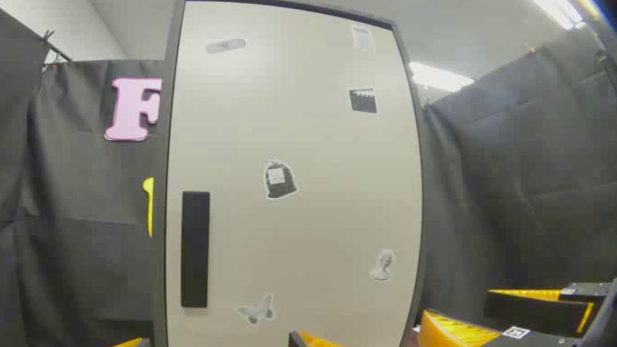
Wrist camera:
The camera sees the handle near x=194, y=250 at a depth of 12.2 inches.
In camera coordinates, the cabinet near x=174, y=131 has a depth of 13.7 inches.
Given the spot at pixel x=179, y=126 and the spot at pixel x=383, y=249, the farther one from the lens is the spot at pixel x=383, y=249.
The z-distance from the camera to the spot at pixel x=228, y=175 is 14.4 inches.
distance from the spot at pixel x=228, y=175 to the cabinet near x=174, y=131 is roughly 3.9 inches
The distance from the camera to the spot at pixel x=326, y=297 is 15.3 inches.
